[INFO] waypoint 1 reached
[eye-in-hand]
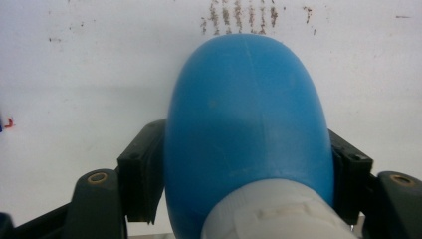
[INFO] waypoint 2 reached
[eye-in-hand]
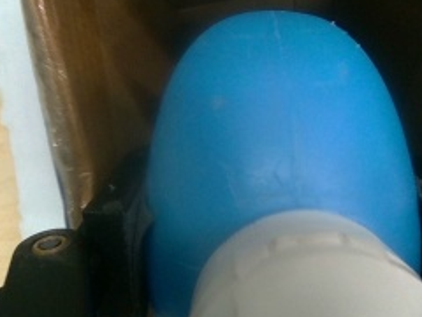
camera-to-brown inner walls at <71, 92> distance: 0.083 m
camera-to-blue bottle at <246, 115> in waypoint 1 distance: 0.072 m
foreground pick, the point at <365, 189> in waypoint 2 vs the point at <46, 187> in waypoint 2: The point at <365, 189> in waypoint 2
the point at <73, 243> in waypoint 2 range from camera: 0.070 m
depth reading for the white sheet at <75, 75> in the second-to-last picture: 0.200 m
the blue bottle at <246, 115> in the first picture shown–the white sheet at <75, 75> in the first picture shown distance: 0.193 m
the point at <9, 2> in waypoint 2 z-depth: 0.247 m
